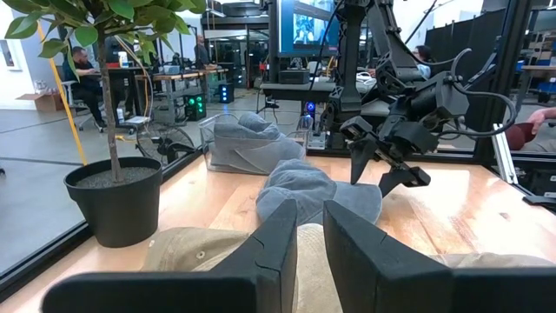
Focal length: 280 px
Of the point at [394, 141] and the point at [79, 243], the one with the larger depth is the point at [394, 141].
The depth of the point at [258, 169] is 613mm.
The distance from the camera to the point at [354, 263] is 70mm.
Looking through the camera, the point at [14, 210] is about 2061mm away.
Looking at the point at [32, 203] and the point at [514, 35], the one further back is the point at [32, 203].
